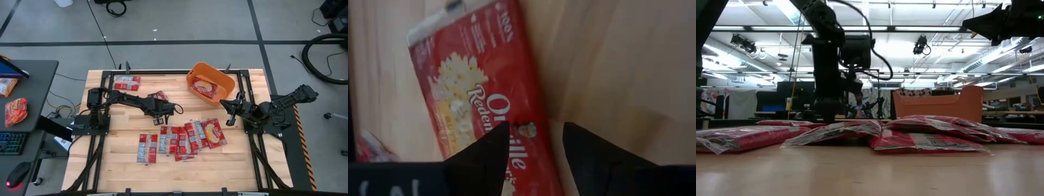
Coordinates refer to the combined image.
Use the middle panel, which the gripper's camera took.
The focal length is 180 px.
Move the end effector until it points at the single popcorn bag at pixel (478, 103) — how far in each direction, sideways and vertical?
4.1 cm to the left; 1.0 cm up.

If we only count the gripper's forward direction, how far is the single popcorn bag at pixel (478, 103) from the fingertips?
1.9 cm.

